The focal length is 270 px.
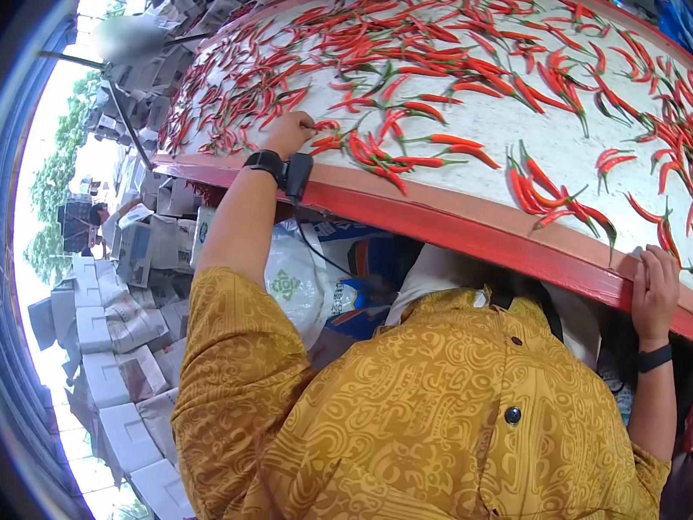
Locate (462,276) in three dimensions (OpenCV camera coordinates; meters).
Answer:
(0.200, 0.028, 0.430)

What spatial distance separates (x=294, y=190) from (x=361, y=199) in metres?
0.098

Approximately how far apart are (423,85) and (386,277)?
1.926 ft

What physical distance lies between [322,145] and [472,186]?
25.6 centimetres

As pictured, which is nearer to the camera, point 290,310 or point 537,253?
point 537,253

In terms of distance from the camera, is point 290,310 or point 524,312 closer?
point 524,312

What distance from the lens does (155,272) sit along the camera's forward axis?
1604 millimetres

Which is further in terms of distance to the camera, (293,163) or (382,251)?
(382,251)

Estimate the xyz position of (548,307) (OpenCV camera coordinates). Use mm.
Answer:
(321, 76, 333)

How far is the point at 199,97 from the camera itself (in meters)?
0.737

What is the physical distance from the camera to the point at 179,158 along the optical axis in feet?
2.375

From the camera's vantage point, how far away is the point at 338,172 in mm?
449

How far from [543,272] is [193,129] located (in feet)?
3.170

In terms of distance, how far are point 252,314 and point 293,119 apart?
314mm

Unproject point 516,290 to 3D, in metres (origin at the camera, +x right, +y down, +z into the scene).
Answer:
(0.271, 0.048, 0.362)

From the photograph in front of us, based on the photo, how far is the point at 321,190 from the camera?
42.3cm

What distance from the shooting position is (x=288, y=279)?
0.476m

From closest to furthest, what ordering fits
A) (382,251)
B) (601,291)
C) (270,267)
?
1. (601,291)
2. (270,267)
3. (382,251)

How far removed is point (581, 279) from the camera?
0.776 feet

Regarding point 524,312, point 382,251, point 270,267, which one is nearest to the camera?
point 524,312

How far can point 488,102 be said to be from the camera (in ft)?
1.007

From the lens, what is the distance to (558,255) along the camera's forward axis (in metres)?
0.253

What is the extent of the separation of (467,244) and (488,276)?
14.9 centimetres
